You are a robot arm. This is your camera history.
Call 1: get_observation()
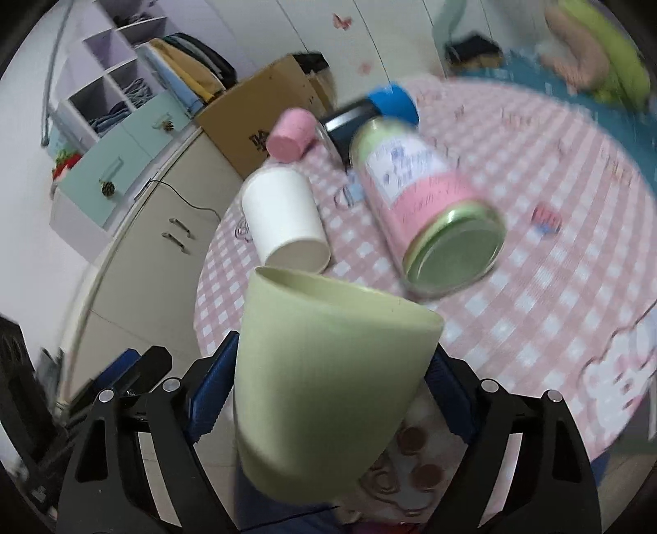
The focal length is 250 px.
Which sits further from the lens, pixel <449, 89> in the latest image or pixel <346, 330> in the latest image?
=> pixel <449, 89> in the latest image
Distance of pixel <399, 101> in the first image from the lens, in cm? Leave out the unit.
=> 22.7
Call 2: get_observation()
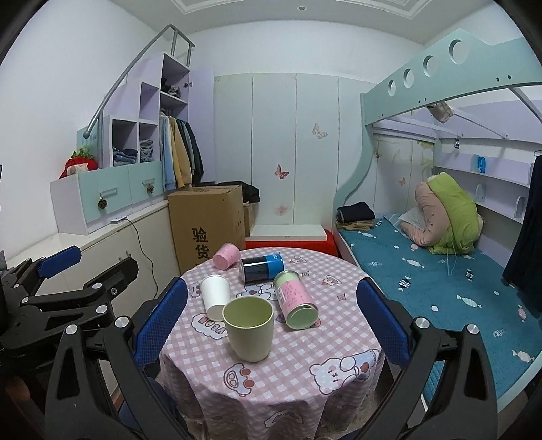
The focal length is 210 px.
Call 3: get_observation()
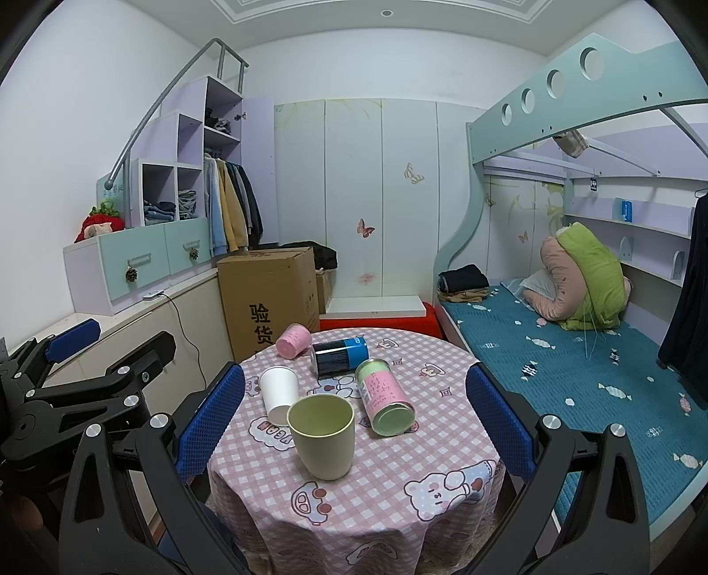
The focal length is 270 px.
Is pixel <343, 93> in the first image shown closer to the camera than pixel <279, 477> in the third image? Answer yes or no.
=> no
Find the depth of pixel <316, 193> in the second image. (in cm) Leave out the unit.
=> 191.2
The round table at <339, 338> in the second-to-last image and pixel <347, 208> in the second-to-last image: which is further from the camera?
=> pixel <347, 208> in the second-to-last image
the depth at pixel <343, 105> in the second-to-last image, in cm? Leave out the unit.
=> 164.9
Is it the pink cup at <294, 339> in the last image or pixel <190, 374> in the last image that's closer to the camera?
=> pink cup at <294, 339> in the last image
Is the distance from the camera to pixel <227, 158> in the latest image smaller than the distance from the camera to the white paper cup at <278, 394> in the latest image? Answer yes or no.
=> no
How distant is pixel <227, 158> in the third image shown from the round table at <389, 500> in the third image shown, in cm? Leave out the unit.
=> 209.5
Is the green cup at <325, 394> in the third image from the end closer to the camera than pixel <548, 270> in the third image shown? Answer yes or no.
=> yes
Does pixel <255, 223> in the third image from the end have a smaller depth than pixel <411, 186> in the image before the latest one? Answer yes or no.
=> yes
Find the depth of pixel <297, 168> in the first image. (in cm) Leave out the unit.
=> 34.2
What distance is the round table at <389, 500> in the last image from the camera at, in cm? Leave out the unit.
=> 25.8
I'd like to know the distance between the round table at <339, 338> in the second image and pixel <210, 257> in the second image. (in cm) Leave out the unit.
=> 114.7
